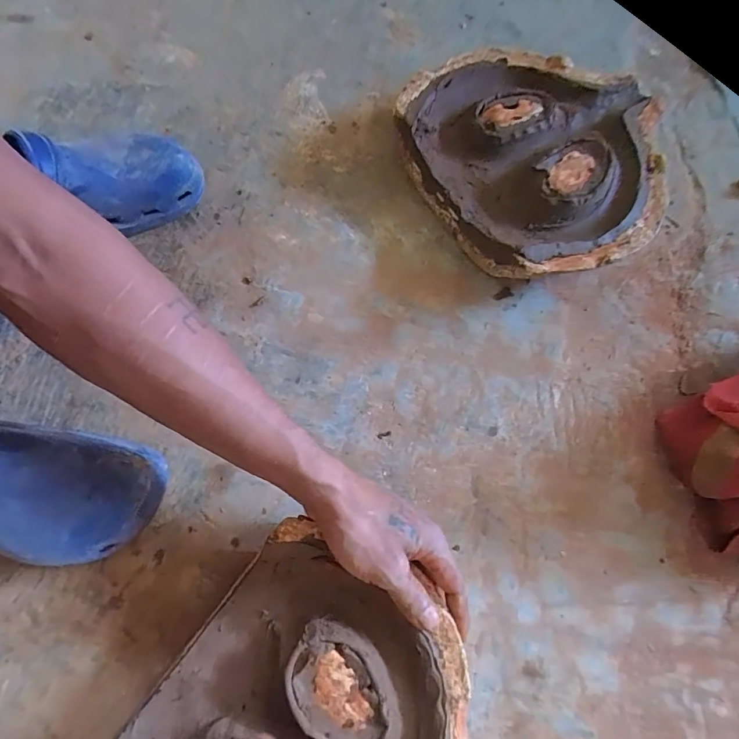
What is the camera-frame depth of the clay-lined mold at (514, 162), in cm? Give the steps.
Opposite edges: (406, 162), (664, 162)
Real span parallel to the image plane ≈ 27.9 cm
Span in the image = 664 − 406 = 258 px
Focal length ≈ 430 px
Distance = focal length × real span / span in the image = 430 × 27.9 / 258 = 46.5 cm
